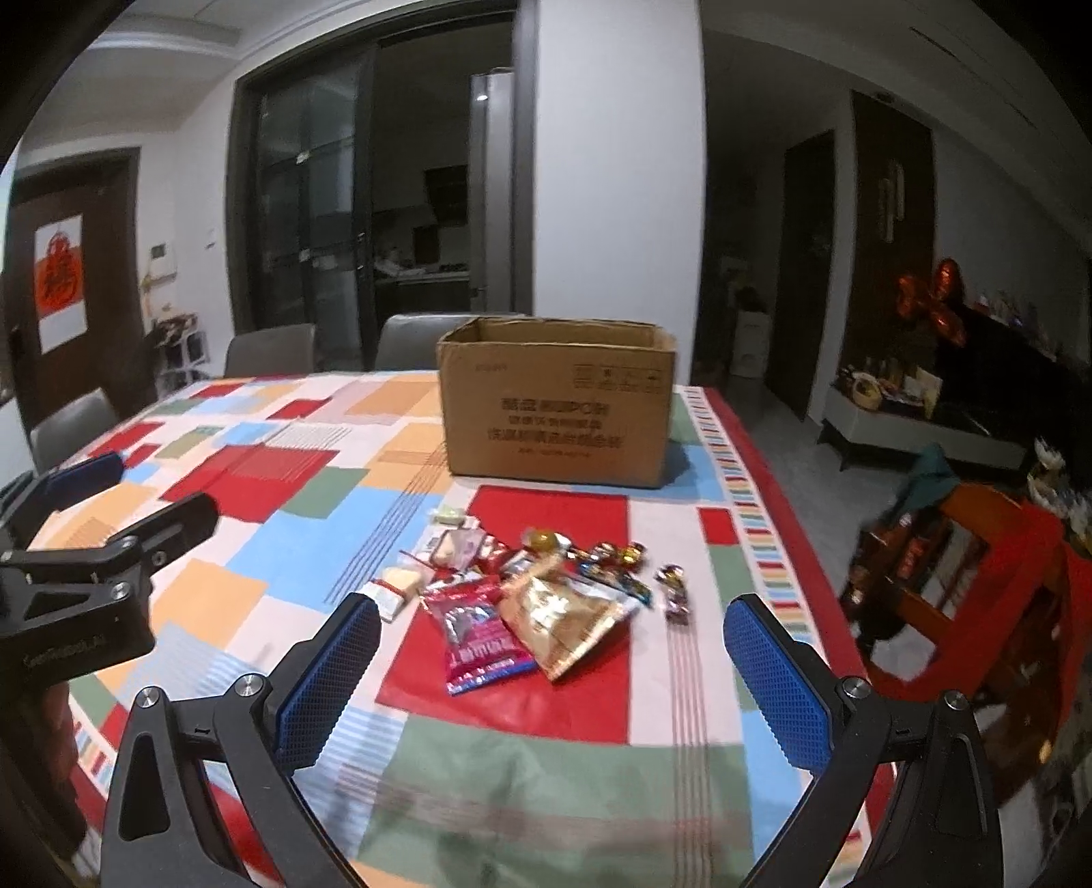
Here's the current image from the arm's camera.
How wide is the cardboard box from the gripper's point of view in inches? Digits only. Answer: 9
Ranking the cardboard box and the gold packet by distance from the camera, which comes out farther? Answer: cardboard box
